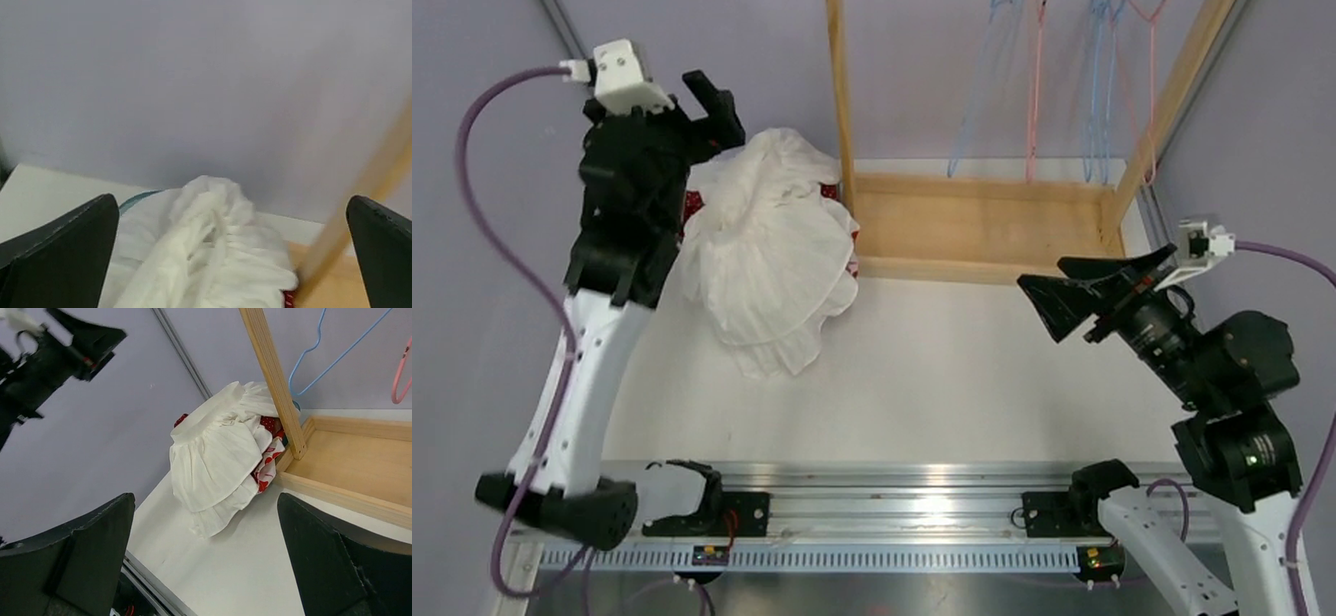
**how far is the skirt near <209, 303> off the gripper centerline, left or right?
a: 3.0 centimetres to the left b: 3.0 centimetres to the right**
a: 3.0 centimetres to the left

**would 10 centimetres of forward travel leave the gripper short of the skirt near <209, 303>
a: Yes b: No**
b: No

